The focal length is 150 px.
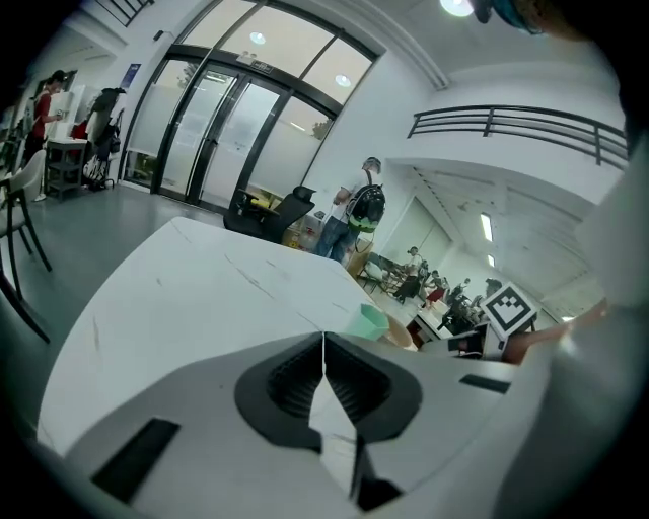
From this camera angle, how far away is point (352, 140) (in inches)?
90.10

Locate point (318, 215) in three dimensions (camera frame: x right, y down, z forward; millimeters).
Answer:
(-63, -657, 2271)

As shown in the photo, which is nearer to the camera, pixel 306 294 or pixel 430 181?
pixel 306 294

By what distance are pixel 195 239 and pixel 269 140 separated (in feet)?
8.802

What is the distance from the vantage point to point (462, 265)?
415.1 cm

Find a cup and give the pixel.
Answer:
(370,320)

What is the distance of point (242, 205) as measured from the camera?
2.200m

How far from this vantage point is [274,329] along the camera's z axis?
0.251 m

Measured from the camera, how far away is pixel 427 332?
1.374 metres

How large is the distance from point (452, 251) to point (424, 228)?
198.0cm

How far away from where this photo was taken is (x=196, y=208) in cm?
218.1

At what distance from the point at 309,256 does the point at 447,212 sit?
492.0cm

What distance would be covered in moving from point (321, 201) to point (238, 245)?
8.122 feet

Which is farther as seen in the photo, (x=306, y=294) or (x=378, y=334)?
(x=306, y=294)

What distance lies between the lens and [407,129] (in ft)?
7.688

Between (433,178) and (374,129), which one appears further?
(433,178)

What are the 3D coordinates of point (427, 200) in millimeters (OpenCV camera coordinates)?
(2689, -1509, 3363)

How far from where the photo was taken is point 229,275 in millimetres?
312
